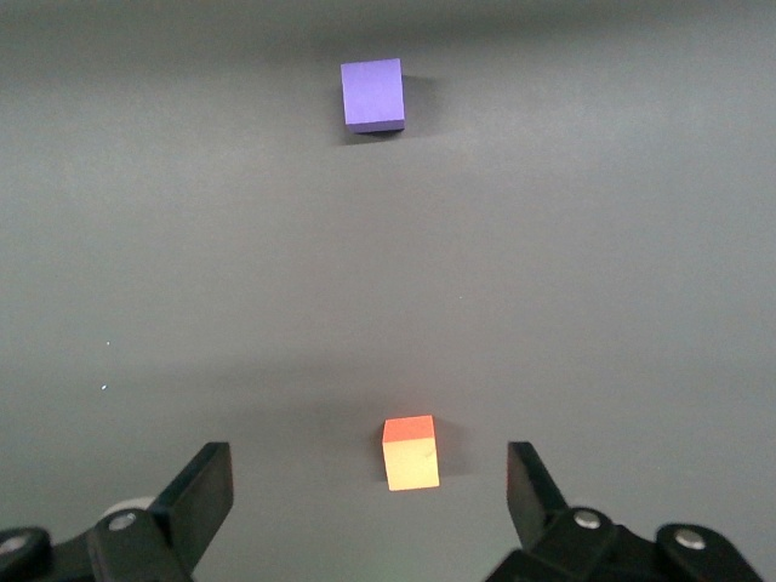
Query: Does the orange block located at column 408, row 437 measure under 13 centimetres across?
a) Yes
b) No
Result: a
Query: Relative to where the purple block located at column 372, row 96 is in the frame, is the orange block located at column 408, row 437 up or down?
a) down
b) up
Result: a
